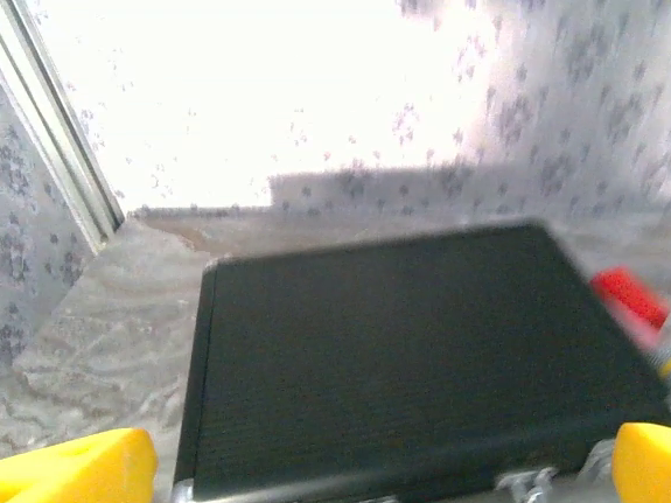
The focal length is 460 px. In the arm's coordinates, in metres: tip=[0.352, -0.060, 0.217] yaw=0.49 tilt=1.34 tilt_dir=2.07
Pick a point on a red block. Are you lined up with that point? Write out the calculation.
Red block: at (616, 283)
Spot straight below the gripper: below the picture
Gap right in the picture: about 0.199 m
Gap up in the picture: about 0.256 m
Picture right, in the arm's axes = (cos(yaw), sin(yaw)) = (cos(0.49), sin(0.49)) = (0.882, 0.471)
Picture up, in the arm's axes = (-sin(yaw), cos(yaw)) = (-0.471, 0.882)
Move = gap right * picture right + gap up * picture up = 0.199 * (0.882, 0.471) + 0.256 * (-0.471, 0.882) = (0.055, 0.320) m
New position = tip + move = (0.352, -0.060) + (0.055, 0.320) = (0.407, 0.260) m
Length of the move = sqrt(0.055^2 + 0.320^2) = 0.325 m
Lined up (within 0.02 m)? 0.325 >= 0.02, so no
